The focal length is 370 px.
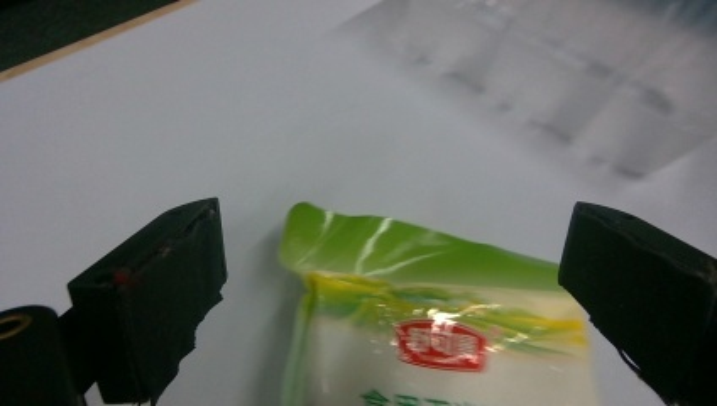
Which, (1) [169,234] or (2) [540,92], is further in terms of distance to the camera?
(2) [540,92]

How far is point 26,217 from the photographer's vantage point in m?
0.19

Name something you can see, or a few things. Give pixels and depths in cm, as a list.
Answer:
- bag [432, 330]: 15.3 cm

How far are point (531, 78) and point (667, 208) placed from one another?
0.411ft

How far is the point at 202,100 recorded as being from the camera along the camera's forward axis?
24.7 centimetres

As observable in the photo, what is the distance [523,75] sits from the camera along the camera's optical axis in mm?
253

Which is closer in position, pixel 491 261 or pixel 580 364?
pixel 580 364

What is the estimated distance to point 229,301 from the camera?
0.575 ft

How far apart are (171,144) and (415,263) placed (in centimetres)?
16.2

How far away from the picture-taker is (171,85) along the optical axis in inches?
9.89

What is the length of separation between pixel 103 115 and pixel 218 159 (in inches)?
3.21

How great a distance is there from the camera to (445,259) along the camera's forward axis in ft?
0.58

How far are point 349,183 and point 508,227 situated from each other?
9.9 centimetres

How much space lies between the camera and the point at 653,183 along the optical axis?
256 millimetres

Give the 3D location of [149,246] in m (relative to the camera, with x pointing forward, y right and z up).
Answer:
(0.066, -0.038, -0.008)

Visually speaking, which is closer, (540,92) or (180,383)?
(180,383)

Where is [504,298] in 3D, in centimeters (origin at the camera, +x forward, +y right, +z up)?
(16.9, 6.7, -4.4)

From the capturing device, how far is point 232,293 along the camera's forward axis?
178mm
